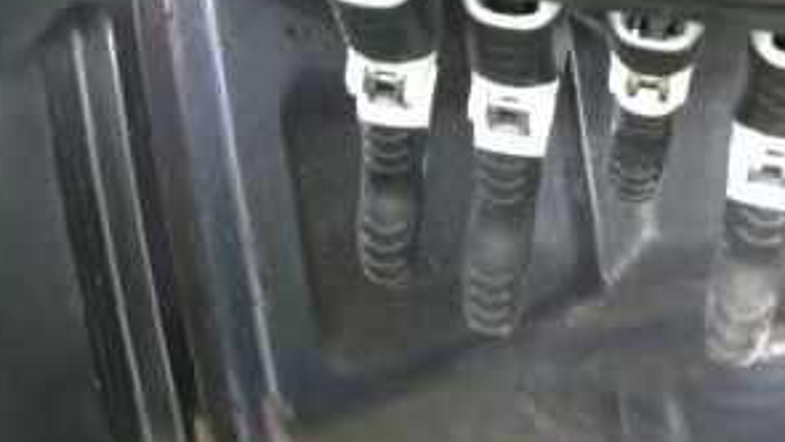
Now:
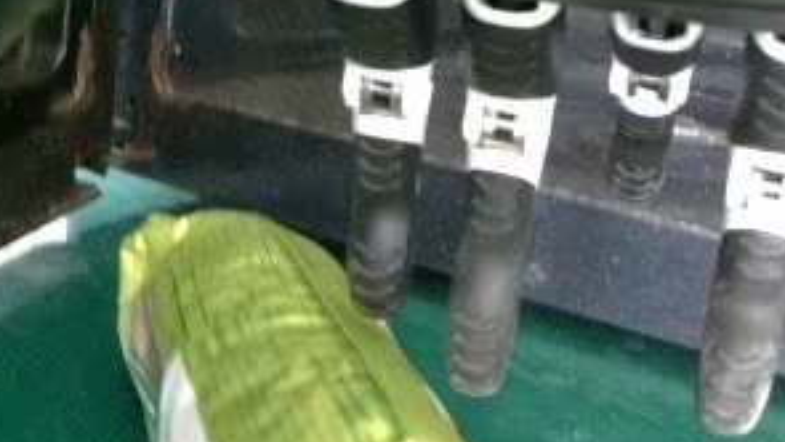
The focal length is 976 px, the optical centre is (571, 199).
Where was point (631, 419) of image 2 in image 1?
out of view
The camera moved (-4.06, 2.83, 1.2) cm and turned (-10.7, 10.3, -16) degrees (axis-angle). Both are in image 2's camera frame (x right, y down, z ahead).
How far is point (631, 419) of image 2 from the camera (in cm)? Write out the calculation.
Match in image 1: out of view, so can't triangulate
Estimated depth ≈ 25.4 cm
